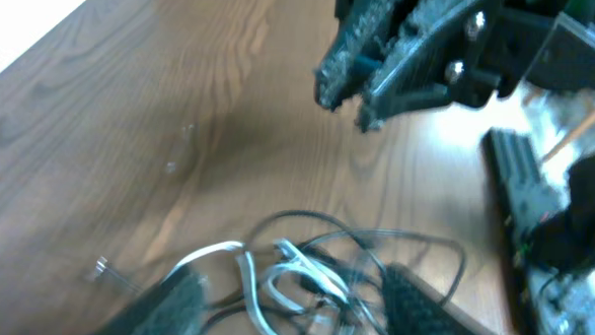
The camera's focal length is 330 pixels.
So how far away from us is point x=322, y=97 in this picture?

11.3 cm

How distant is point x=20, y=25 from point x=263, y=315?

56.4 cm

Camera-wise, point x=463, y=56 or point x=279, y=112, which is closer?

point x=463, y=56

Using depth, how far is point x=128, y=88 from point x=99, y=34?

15.7 cm

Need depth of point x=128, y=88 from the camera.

48.5 cm

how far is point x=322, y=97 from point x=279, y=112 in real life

39.1 cm

